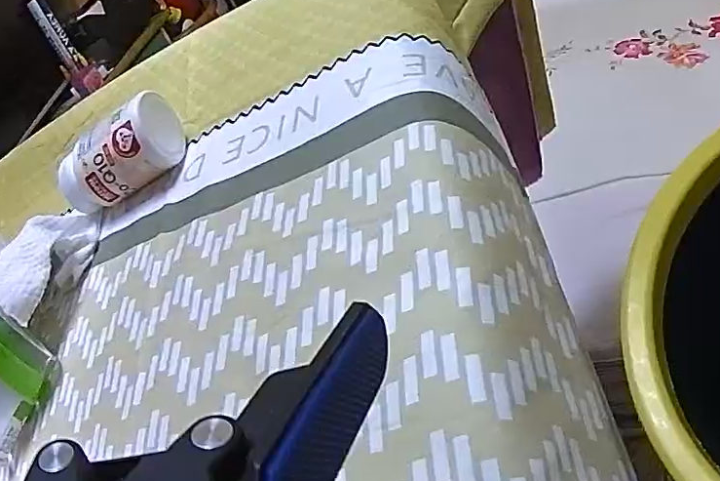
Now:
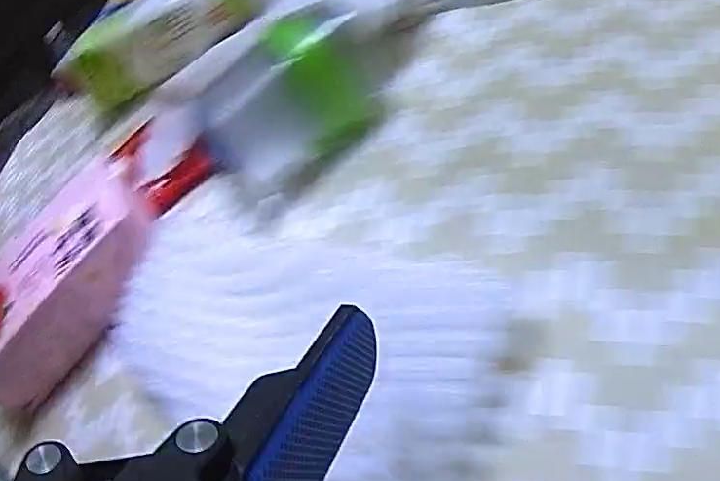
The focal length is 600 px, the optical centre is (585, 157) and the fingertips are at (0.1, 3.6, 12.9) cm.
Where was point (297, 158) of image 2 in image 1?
[13, 424]
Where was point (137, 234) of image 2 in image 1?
out of view
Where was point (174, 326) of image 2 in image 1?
out of view
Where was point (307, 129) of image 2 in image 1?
[11, 400]
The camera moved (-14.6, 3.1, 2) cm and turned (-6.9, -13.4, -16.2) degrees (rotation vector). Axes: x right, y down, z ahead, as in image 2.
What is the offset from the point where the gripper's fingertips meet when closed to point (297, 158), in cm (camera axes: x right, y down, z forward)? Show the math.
In image 1: (13, 424)
Lens distortion: too large to triangulate
Estimated depth: about 22.4 cm
Right of the camera: about -11.7 cm
Down from the camera: about 0.0 cm
From the fingertips = (right, down, depth) - fingertips = (-11.7, 0.0, 22.4) - (0.1, 3.6, 12.9) = (-11.8, -3.6, 9.5) cm
Between the fingers? no
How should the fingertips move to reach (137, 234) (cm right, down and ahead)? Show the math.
In image 1: out of view, so can't triangulate
Estimated depth: about 19.3 cm
Right of the camera: about -18.2 cm
Down from the camera: about 3.1 cm
From the fingertips = (right, down, depth) - fingertips = (-18.2, 3.1, 19.3) - (0.1, 3.6, 12.9) = (-18.3, -0.5, 6.4) cm
Between the fingers? no
